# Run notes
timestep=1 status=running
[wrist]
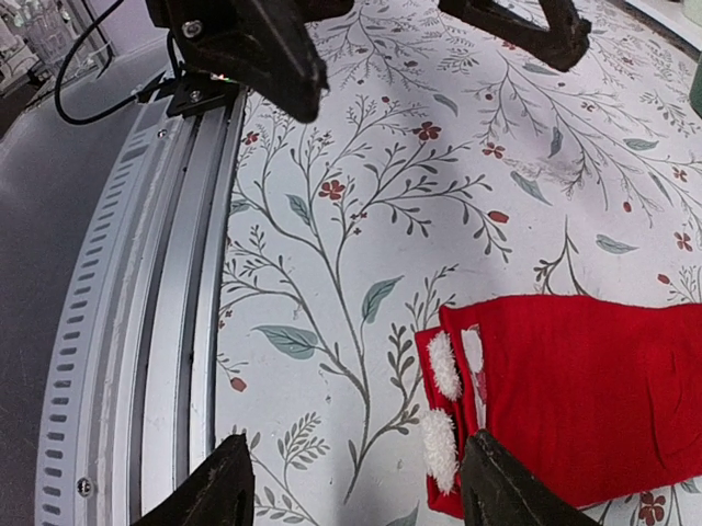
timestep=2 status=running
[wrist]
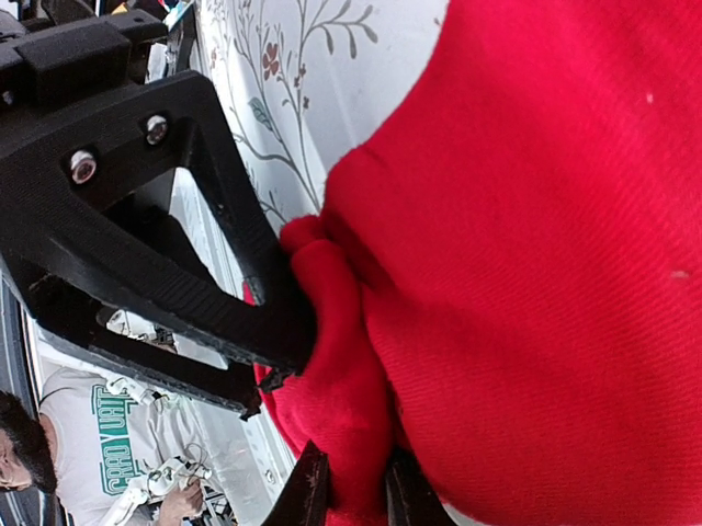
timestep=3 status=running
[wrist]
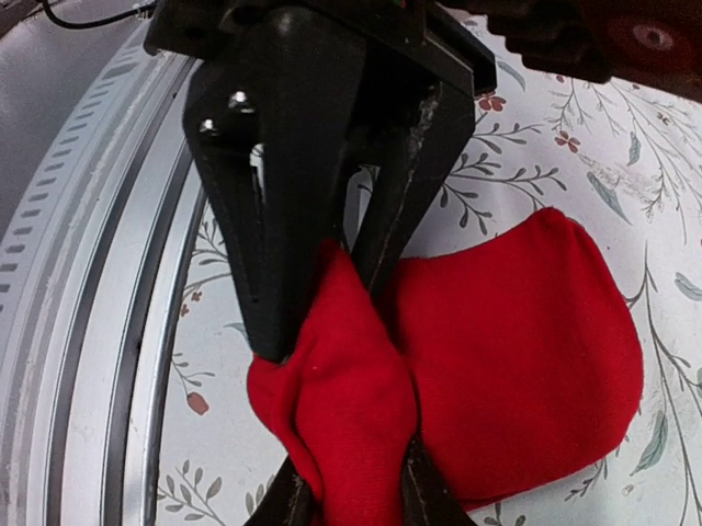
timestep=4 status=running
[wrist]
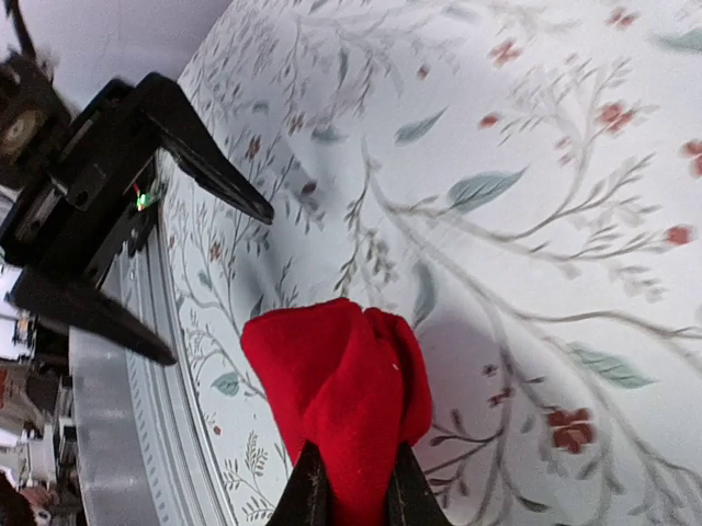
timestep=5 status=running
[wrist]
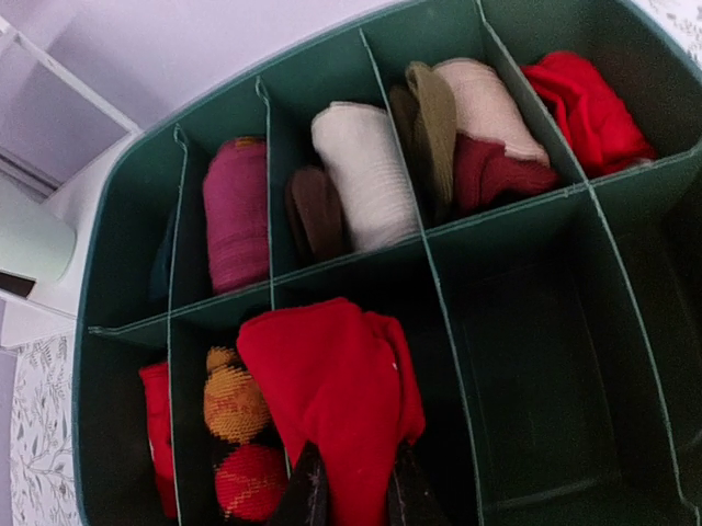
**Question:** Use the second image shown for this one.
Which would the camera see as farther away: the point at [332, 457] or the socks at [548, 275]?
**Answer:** the point at [332, 457]

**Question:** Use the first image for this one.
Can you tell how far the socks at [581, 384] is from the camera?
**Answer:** 12.3 cm

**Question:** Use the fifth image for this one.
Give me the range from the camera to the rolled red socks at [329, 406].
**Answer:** 8.2 cm

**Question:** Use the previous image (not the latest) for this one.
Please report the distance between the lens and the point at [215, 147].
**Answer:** 15.6 cm

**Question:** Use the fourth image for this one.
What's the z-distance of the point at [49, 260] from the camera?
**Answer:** 13.8 cm

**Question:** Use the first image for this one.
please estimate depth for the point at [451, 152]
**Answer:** 21.9 cm

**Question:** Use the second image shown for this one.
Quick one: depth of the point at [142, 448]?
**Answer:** 75.2 cm

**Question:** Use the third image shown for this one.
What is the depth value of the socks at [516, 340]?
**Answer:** 10.6 cm

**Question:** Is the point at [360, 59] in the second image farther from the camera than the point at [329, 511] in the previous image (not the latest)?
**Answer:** yep

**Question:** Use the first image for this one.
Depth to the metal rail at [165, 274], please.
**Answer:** 20.4 cm

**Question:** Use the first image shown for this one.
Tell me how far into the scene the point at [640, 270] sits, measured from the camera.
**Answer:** 15.5 cm

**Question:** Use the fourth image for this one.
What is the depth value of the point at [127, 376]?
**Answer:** 32.8 cm

